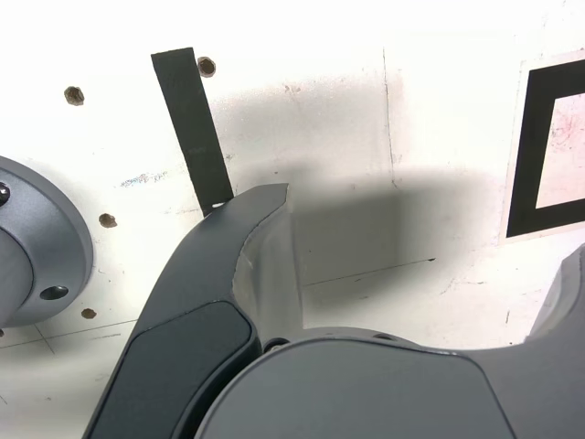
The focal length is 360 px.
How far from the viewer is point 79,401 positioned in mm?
258

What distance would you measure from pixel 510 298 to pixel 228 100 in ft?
0.807

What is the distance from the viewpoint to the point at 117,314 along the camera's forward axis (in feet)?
0.746

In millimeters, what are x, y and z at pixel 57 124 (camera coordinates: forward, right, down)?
(173, -114, -46)

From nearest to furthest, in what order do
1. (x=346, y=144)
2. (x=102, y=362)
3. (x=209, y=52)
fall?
(x=209, y=52) → (x=346, y=144) → (x=102, y=362)

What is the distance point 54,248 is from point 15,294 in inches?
1.07

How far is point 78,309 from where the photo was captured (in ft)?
0.728

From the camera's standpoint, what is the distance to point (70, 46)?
0.159 m

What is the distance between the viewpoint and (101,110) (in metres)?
0.172

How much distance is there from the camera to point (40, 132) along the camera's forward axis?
17.3 cm

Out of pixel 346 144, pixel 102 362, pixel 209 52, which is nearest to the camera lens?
pixel 209 52

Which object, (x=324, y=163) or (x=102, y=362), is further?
(x=102, y=362)

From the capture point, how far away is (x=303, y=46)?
171 mm

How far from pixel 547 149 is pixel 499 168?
30 mm

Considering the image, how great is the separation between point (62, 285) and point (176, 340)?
16.5cm

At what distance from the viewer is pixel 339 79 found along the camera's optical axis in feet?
0.590

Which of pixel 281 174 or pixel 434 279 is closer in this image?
pixel 281 174

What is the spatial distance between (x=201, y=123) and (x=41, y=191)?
0.287 ft

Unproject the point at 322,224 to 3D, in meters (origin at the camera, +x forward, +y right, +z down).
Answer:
(0.217, 0.020, 0.003)

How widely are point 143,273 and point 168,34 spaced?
13.4 cm

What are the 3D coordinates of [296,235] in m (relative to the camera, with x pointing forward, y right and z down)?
(0.218, 0.004, 0.009)

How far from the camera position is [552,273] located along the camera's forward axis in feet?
0.851

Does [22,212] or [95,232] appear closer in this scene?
[22,212]
